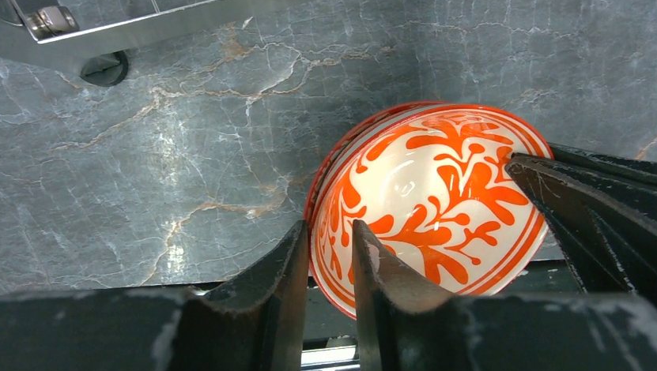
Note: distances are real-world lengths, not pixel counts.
Q1. How much distance lies between the point at (496, 219) and the point at (399, 32), point to point?
A1. I'd say 120 mm.

Q2. Please determine how far apart the point at (275, 122) and the point at (386, 181) are.
A2. I get 72 mm.

Q3. How big is the depth gap between the point at (399, 32) and the point at (490, 158)?
A3. 38 mm more distance.

Q4. Could you estimate how far the point at (255, 157) is from the camera?
A4. The point at (255, 157) sits about 199 mm away.

Q5. Distance of the point at (275, 122) from the lens?
A5. 197 mm, roughly.

Q6. Say the depth of the point at (328, 245).
A6. It's roughly 163 mm from the lens.

